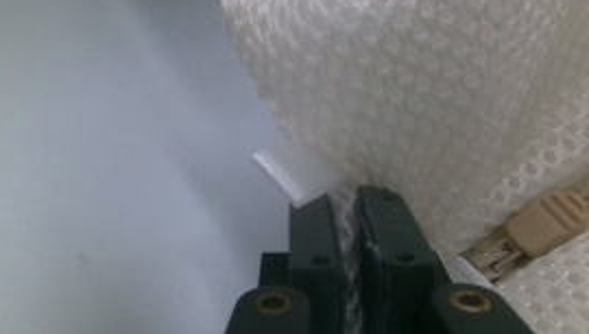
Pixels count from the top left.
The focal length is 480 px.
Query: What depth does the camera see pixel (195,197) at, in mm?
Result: About 152 mm from the camera.
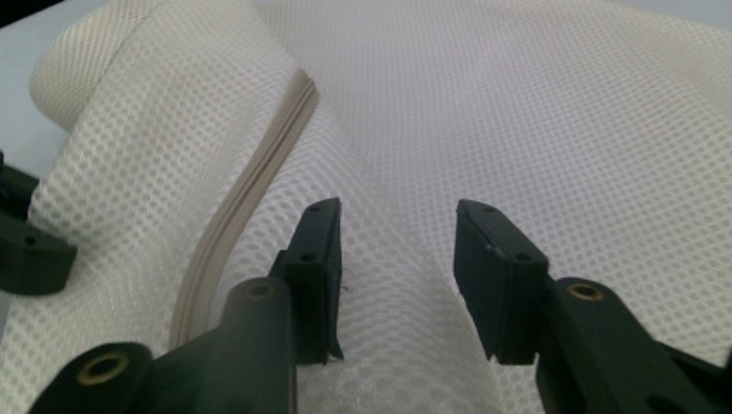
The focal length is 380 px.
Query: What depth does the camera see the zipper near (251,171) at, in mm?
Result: About 144 mm from the camera.
